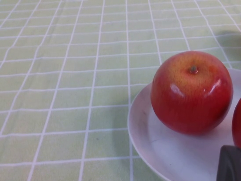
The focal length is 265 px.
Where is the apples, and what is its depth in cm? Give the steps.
Pixel: (192, 91)
Opposite edges: (183, 133), (199, 52)
Apparent size = sqrt((199 - 183)^2 + (133 - 52)^2) = 83 px
Physical size: about 7.9 cm
Depth = focal length * physical size / apparent size = 265 * 7.9 / 83 = 25.2 cm
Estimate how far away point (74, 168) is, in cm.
26.0
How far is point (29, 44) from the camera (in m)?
0.454
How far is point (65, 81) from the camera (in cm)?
37.0
